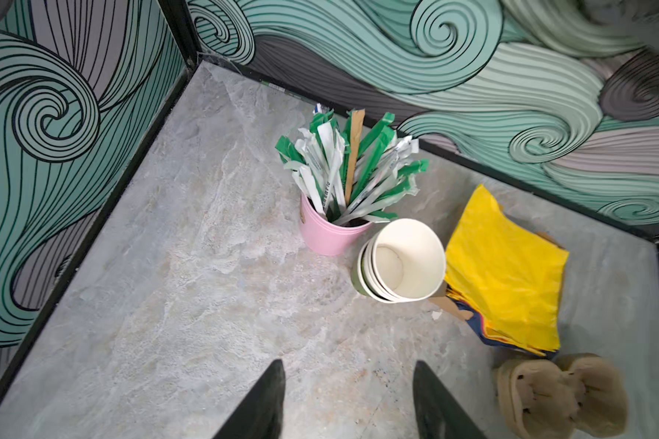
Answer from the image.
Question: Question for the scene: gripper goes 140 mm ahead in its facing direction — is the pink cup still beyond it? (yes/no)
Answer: Yes

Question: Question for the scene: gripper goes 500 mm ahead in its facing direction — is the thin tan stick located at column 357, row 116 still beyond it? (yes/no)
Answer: No

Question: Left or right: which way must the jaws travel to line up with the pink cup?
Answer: I'm going with left.

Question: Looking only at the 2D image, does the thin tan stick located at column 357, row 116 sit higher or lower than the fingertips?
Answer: The thin tan stick located at column 357, row 116 is higher in the 2D image.

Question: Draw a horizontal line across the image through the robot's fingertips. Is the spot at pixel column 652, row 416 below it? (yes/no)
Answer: Yes.

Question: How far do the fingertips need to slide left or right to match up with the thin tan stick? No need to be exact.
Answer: 9 mm to the right or so.

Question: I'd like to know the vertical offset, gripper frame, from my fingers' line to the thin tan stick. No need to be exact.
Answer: A correction of 67 mm up.

